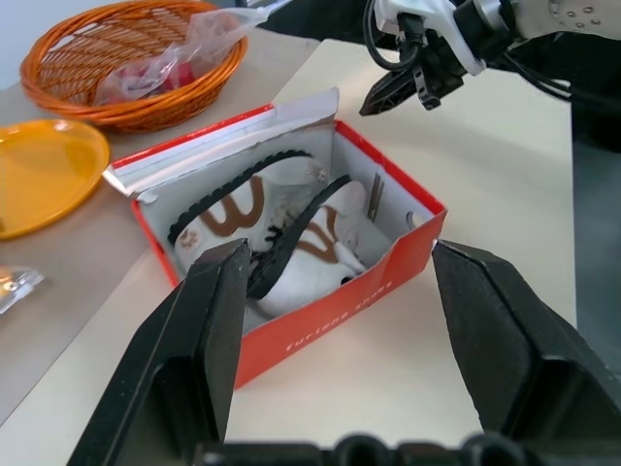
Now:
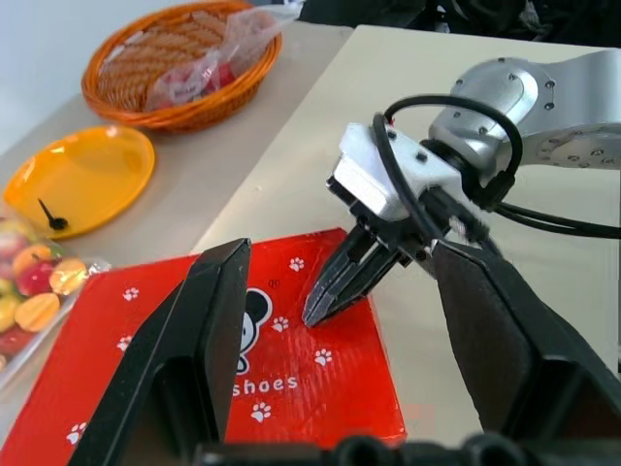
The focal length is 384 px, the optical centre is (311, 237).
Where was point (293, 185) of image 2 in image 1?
hidden
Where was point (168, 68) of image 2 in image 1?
[122, 63]
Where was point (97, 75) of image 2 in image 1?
[40, 63]
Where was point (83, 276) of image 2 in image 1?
[9, 287]
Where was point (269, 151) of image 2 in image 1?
hidden
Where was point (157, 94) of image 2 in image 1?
[108, 89]
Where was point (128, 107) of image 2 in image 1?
[74, 100]
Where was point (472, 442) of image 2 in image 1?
on the gripper
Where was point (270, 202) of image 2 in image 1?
hidden
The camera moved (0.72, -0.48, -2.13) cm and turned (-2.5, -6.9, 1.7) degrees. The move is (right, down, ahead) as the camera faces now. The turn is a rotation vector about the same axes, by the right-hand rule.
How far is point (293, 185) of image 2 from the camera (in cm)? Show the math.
Same point in image 1: hidden, so can't triangulate
Depth by eye ≈ 40.2 cm
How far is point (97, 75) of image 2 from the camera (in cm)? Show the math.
Same point in image 1: (40, 63)
Lens distortion: too large to triangulate
Depth by eye ≈ 51.1 cm
